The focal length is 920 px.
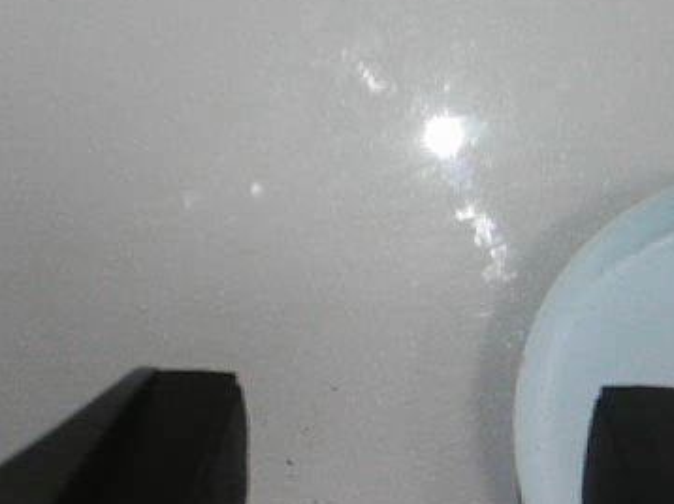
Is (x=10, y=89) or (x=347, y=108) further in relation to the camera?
(x=10, y=89)

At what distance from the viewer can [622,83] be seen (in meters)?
0.35

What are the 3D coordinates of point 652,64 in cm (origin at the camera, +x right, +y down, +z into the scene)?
(12.3, -7.3, 35.0)

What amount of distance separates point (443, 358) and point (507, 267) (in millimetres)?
41

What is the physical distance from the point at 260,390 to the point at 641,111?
176 mm

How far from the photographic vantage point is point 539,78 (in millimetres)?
356

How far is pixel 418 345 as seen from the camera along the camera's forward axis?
1.073 feet

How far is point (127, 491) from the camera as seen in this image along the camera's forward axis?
96 millimetres

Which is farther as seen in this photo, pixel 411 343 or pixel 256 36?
pixel 256 36

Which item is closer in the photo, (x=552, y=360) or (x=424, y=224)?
(x=552, y=360)

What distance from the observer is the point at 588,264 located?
323mm

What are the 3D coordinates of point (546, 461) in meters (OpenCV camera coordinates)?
(0.069, 0.069, 0.301)

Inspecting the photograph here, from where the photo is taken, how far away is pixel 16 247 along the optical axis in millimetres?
367

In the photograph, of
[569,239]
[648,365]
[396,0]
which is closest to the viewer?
[648,365]

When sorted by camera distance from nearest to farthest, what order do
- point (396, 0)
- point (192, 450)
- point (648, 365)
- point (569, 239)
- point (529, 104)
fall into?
point (192, 450), point (648, 365), point (569, 239), point (529, 104), point (396, 0)

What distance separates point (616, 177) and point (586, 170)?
0.038ft

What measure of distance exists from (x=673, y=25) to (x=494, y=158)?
91 mm

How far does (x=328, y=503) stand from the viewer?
0.31 meters

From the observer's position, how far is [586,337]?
12.51 inches

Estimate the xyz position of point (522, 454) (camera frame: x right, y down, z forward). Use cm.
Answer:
(6.0, 6.6, 29.7)

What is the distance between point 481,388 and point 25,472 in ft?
0.80

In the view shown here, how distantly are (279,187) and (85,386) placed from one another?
0.10m

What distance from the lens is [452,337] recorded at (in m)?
0.33
